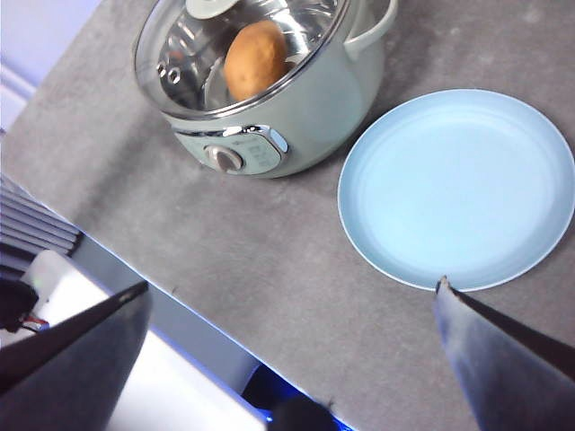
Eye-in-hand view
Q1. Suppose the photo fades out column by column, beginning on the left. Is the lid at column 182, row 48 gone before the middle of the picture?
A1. yes

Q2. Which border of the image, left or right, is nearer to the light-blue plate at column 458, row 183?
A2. right

